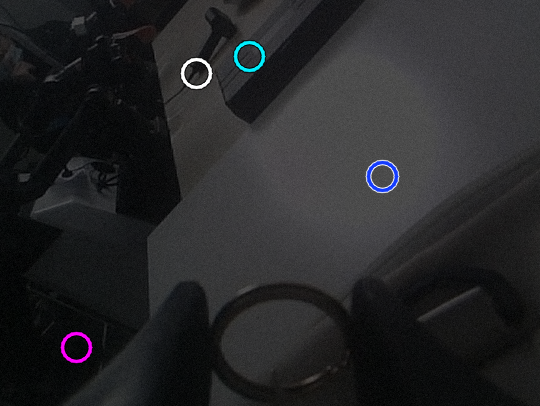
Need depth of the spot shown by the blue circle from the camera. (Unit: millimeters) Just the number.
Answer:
590
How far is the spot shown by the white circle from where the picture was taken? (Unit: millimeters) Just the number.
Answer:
1471
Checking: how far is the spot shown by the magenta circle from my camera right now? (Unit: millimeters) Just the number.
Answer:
2263
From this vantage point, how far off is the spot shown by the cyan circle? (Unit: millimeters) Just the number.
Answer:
1010
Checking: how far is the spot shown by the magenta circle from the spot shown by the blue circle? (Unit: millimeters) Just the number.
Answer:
1964
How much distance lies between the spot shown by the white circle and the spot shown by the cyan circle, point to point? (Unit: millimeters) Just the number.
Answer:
491
